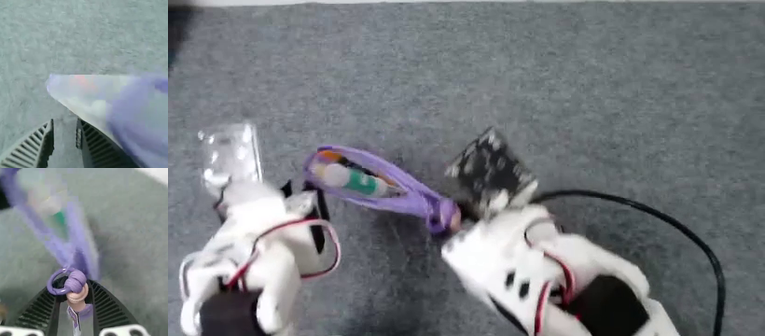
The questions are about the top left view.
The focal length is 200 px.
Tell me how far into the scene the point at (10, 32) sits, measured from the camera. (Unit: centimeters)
approximately 36.5 cm
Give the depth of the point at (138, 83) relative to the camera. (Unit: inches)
approximately 12.6 in
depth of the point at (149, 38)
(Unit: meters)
approximately 0.391 m
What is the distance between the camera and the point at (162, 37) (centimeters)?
approximately 39.6 cm
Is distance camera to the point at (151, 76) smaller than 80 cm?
yes
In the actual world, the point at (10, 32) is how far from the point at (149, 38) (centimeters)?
approximately 26.1 cm
